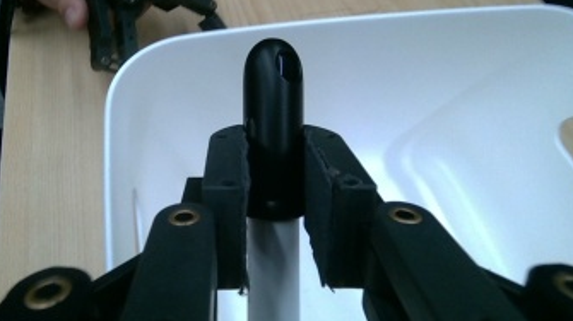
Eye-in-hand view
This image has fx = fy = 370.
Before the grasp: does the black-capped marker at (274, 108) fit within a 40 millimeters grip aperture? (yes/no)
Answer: yes
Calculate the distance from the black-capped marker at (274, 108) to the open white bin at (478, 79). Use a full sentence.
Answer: The direct distance between the black-capped marker at (274, 108) and the open white bin at (478, 79) works out to 205 millimeters.
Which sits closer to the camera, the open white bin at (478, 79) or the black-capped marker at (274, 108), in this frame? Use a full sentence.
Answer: Of the open white bin at (478, 79) and the black-capped marker at (274, 108), nearest the camera position is the black-capped marker.
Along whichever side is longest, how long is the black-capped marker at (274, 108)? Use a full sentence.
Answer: In real life, the black-capped marker at (274, 108) is about 48 millimeters long.
